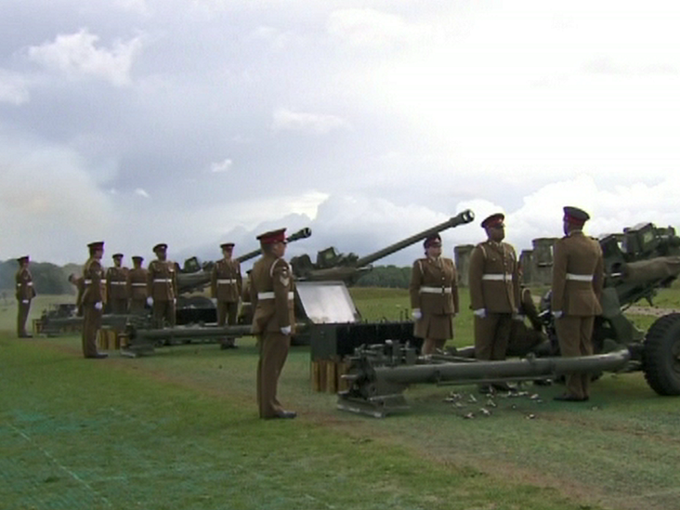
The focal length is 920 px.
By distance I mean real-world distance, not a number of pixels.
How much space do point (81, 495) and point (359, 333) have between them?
17.8 ft

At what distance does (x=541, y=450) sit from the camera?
658cm

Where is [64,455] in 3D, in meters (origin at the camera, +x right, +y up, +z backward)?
(-2.08, -1.52, -6.95)

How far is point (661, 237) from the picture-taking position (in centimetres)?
1028

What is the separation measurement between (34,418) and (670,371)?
6.32 m

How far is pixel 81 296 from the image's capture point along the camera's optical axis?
16.3 metres

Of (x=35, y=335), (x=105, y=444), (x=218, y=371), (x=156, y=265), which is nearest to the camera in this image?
(x=105, y=444)

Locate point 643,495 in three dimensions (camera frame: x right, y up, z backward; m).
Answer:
(1.77, -1.41, -5.35)

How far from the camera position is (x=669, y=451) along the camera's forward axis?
6532mm

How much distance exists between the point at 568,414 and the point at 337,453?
269cm

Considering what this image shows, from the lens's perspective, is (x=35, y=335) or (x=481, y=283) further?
(x=35, y=335)

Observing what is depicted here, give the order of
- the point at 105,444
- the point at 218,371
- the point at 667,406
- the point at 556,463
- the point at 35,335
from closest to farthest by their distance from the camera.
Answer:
the point at 556,463
the point at 105,444
the point at 667,406
the point at 218,371
the point at 35,335

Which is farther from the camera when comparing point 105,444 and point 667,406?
point 667,406

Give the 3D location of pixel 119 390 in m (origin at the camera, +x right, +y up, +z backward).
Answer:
(-2.59, -1.59, -10.78)

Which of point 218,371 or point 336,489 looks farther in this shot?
point 218,371

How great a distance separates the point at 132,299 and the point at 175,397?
9.46 m

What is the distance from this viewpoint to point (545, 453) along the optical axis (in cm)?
645

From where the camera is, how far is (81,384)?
11.6 metres

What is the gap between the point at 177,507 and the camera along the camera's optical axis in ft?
17.4

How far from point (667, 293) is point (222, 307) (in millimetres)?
10468

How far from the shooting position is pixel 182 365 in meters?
13.8

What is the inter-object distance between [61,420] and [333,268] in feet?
29.8

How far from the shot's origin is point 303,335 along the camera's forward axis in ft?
52.0
